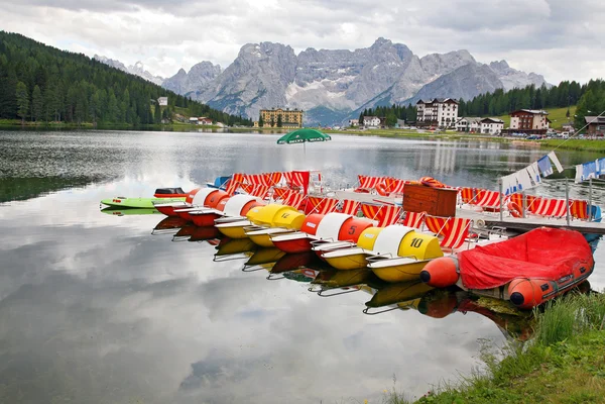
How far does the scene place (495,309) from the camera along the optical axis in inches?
699

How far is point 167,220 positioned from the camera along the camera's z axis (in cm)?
3384

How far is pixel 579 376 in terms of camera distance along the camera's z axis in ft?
31.5

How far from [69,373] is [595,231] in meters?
25.2

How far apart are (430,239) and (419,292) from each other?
2.43 metres

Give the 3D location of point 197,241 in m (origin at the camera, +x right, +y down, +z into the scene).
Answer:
(-5.90, 2.23, 27.97)

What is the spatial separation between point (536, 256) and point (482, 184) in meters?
44.3

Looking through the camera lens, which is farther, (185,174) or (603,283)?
(185,174)

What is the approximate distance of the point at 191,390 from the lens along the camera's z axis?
39.2 feet

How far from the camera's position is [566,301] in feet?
50.6

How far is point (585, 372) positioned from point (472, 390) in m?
2.18

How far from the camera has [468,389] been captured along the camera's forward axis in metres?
10.5

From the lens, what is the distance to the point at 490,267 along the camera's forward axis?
62.7 ft

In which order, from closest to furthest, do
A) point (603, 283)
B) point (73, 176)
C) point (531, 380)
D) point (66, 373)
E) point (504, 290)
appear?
point (531, 380)
point (66, 373)
point (504, 290)
point (603, 283)
point (73, 176)

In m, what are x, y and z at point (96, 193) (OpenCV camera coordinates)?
(-18.20, -0.76, 44.09)

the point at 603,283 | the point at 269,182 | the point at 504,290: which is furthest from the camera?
the point at 269,182

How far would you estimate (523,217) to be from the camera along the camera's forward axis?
96.9 ft

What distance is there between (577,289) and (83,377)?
59.6 feet

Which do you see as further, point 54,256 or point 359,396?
point 54,256

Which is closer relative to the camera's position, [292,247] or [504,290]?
[504,290]

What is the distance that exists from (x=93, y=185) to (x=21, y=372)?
3899cm

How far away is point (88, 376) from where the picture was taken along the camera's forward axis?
40.9 feet

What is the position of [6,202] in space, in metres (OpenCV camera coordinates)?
(-21.92, 0.04, 37.00)
